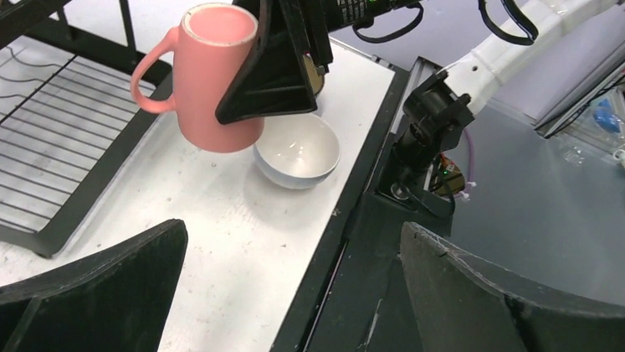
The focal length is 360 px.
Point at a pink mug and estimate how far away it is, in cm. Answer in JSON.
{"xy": [209, 41], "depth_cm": 25.4}
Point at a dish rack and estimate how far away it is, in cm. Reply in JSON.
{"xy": [49, 123], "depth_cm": 47.6}
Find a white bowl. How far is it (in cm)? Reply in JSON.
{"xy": [295, 148], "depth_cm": 52.1}
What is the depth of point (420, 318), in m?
0.123
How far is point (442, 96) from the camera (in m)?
0.477
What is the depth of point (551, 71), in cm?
69.6
